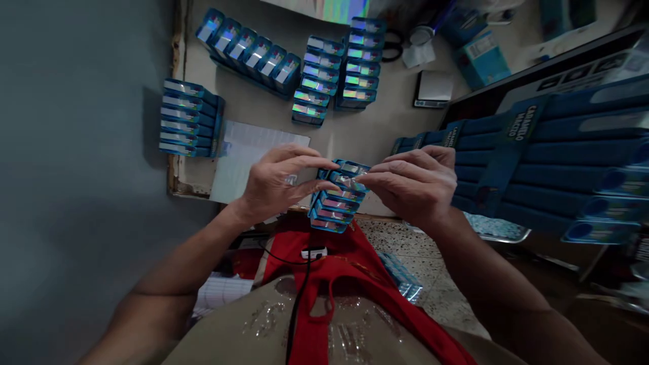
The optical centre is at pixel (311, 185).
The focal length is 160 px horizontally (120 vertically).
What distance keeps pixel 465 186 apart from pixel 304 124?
0.416 metres

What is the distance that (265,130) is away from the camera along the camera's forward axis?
1.555 feet

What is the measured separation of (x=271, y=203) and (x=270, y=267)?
0.368 meters

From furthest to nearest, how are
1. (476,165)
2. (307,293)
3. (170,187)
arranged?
(170,187) → (476,165) → (307,293)

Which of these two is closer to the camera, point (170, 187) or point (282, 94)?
point (282, 94)

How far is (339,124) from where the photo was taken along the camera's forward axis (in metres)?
0.485

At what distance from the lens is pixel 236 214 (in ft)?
0.654

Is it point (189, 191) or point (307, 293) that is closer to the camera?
point (307, 293)

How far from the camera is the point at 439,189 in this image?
0.151 metres

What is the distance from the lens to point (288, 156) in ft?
0.594

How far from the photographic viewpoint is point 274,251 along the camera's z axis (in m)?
0.493

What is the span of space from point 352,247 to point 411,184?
0.428m

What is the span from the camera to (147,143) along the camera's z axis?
405 mm

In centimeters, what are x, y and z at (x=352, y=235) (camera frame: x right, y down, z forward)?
(13.9, 22.6, 54.9)

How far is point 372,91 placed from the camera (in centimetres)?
39.0

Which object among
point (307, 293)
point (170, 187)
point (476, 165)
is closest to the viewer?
point (307, 293)

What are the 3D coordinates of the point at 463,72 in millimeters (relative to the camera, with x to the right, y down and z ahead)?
(443, -433, 472)

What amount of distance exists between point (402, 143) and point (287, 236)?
1.836ft

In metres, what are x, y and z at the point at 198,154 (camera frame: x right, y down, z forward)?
(-0.284, -0.100, 0.406)

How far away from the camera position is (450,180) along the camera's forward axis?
16.1 cm

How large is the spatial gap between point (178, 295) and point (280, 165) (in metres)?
0.295

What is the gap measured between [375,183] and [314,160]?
75 millimetres

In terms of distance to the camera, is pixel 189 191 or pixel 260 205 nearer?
pixel 260 205
